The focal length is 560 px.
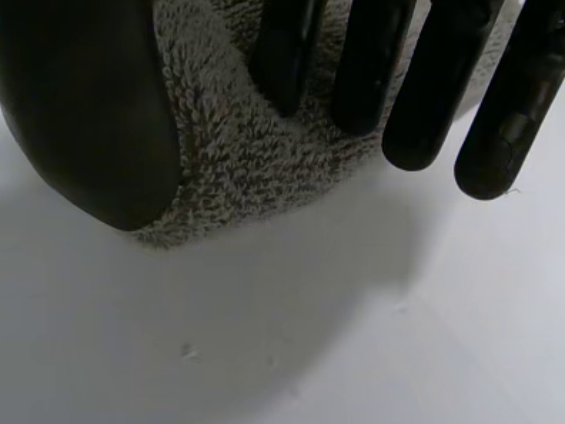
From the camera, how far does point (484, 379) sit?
0.283 m

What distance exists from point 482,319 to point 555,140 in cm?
18.1

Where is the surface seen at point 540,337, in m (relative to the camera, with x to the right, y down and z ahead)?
(0.145, 0.071, 0.310)

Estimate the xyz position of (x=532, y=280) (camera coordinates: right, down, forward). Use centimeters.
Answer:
(15.0, 4.1, 33.0)

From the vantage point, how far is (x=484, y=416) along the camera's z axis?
27.3 cm

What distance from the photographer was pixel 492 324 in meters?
0.302

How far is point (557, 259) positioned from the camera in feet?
1.133

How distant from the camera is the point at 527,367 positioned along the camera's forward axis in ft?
0.975

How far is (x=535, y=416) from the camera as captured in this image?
28.4cm

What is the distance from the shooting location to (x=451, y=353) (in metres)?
0.284

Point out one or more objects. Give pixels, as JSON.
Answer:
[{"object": "towel", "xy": [219, 126]}]

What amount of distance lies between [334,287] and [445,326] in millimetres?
65

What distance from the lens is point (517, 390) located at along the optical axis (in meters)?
0.288
